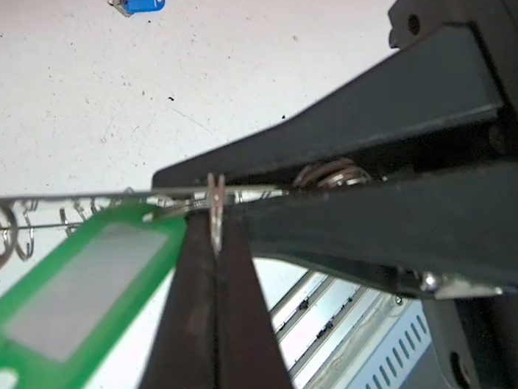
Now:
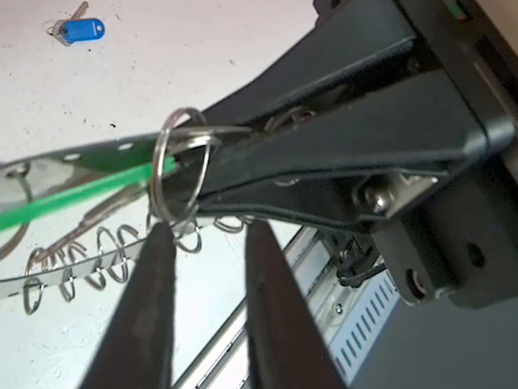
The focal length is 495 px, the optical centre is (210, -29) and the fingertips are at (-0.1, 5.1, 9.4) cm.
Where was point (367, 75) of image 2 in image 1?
[434, 138]
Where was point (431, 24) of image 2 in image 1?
out of view
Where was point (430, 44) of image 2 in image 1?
out of view
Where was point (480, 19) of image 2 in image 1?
out of view
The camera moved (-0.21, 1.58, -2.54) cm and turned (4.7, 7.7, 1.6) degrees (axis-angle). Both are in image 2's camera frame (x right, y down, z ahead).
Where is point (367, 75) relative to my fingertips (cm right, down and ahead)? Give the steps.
Same point in image 1: (434, 138)
Lens distortion: small
Corrected for the turn = (434, 138) rotated by (-4.7, -7.7, -1.6) degrees = (368, 169)
Parallax in y = 169 - 75 = 94 px
Pixels from centre = 169 - (-29) = 198 px
Depth = (focal length · move down - pixels from centre · move ahead) / parallax = (495 · 1.58 - 198 · (-2.54)) / 94 = (782.1 - (-502.92)) / 94 = 1285.02 / 94 = 13.7 cm
Right of the camera ≈ 4.3 cm
Down from the camera ≈ 2.7 cm
From the fingertips = (right, down, depth) - fingertips = (4.3, 2.7, 13.7) - (-0.1, 5.1, 9.4) = (4.4, -2.4, 4.3) cm
Between the fingers? no
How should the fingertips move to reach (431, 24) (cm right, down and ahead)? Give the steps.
Same point in image 1: out of view, so can't triangulate
Estimated depth ≈ 13.7 cm
Right of the camera = (x - centre x) · depth / focal length = (431 - 210) · 13.7 / 495 = 6.1 cm
Down from the camera = (y - centre y) · depth / focal length = (24 - (-29)) · 13.7 / 495 = 1.5 cm
From the fingertips = (right, down, depth) - fingertips = (6.1, 1.5, 13.7) - (-0.1, 5.1, 9.4) = (6.2, -3.6, 4.3) cm
Between the fingers? no
